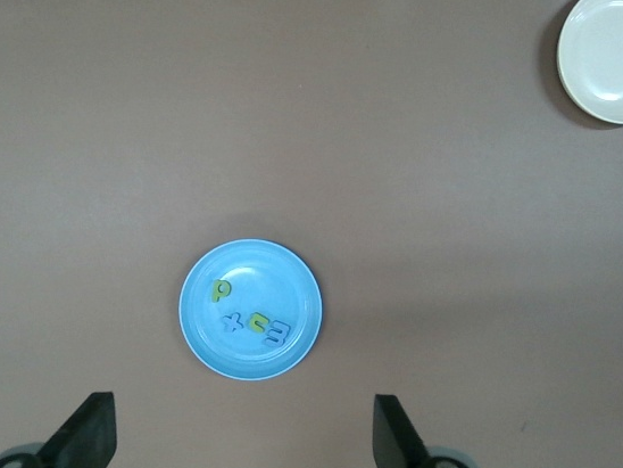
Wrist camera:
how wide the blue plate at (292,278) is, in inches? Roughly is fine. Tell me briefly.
The blue plate at (292,278) is roughly 8 in across.
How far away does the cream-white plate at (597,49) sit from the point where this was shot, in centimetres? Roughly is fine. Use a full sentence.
Looking through the camera, the cream-white plate at (597,49) is about 62 cm away.
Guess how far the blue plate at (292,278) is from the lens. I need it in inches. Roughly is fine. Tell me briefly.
The blue plate at (292,278) sits 25 in from the camera.
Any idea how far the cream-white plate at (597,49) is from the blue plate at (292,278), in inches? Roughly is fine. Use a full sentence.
Measured in 3D, the distance from the cream-white plate at (597,49) to the blue plate at (292,278) is 21 in.
